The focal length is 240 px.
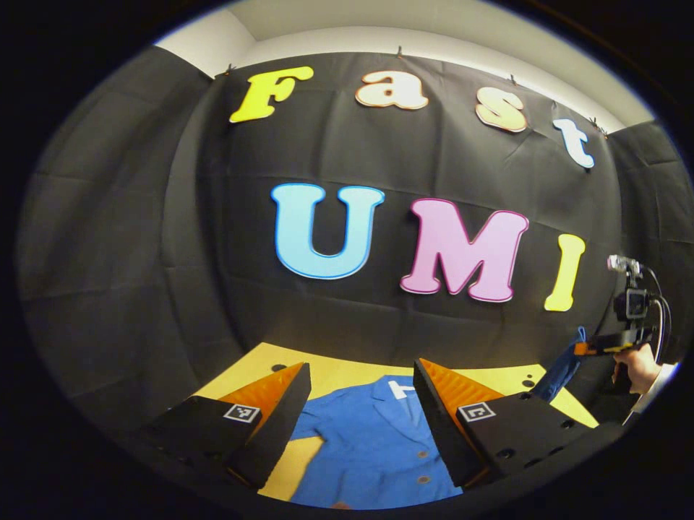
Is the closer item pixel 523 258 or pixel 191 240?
pixel 523 258

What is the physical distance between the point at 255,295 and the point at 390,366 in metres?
0.57

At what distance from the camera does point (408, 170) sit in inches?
23.90

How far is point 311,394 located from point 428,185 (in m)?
0.76

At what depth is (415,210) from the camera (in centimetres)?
61.5

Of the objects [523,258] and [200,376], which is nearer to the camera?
[523,258]

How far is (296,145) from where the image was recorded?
0.65 meters

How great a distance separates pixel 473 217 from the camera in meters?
0.58

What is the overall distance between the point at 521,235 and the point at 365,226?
485 millimetres

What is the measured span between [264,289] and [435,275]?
55.9 centimetres

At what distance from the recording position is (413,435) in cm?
39.0

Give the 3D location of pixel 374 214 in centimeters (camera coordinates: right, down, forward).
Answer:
(7.8, -14.6, 64.2)

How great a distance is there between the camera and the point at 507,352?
60.1 cm

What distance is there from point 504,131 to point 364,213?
23.45 inches

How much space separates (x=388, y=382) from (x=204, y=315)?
76.2 cm

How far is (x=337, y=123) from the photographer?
2.053 feet

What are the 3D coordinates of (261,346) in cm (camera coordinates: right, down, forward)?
(-33.9, 37.7, 80.0)

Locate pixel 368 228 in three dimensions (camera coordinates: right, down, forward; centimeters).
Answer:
(6.0, -10.2, 64.9)

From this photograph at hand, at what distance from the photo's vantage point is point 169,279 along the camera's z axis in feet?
2.28

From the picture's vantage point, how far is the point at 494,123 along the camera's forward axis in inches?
20.85

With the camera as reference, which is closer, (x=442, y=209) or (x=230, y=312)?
(x=442, y=209)
